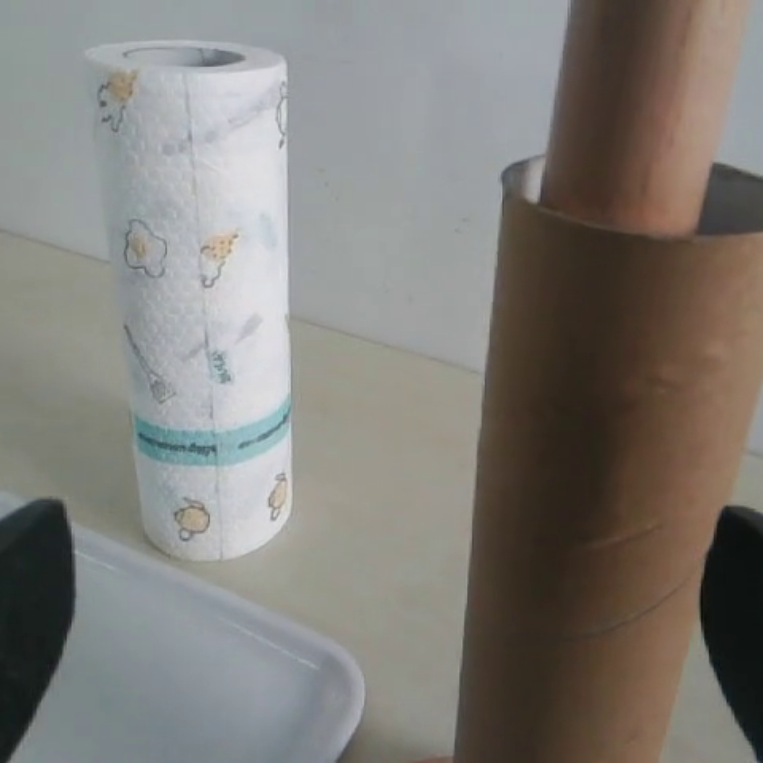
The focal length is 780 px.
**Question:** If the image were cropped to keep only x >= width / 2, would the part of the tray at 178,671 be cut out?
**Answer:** yes

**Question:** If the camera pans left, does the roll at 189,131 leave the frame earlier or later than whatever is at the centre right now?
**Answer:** later

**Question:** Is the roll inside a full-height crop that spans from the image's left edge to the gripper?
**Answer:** yes

